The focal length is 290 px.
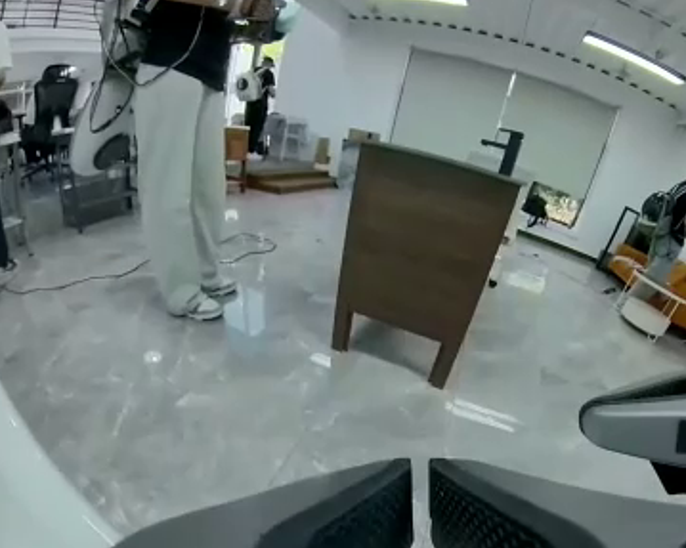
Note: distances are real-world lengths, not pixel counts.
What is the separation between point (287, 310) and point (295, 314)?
4.5cm

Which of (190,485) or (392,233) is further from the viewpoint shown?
(392,233)

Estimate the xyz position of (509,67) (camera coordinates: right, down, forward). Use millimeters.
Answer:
(2252, -3236, 3494)

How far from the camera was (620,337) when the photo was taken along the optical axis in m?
1.43

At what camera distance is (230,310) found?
51.06 inches

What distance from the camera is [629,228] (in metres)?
2.95

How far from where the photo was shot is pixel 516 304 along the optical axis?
5.520 feet

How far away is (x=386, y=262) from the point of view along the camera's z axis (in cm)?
89.2

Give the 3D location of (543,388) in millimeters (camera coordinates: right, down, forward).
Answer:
(828, 474, 952)

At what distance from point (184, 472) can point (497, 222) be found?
3.424 ft

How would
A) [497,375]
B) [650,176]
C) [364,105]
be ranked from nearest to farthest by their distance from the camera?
[497,375] < [650,176] < [364,105]

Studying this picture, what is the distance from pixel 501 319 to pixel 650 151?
4.26 m

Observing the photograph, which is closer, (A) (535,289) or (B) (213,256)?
(B) (213,256)

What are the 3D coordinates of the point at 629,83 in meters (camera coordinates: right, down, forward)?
(3.802, -3.039, 2.563)

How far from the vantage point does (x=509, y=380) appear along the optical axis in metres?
0.99

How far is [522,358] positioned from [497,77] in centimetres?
450.3

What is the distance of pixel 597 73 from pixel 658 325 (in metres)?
3.84

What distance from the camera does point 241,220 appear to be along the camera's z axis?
252.6 cm

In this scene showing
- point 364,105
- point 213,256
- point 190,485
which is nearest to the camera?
point 190,485

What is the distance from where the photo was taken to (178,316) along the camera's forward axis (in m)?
1.22

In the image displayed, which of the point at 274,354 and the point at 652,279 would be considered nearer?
the point at 274,354

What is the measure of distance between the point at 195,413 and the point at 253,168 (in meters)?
3.77

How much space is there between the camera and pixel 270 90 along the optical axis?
4324mm
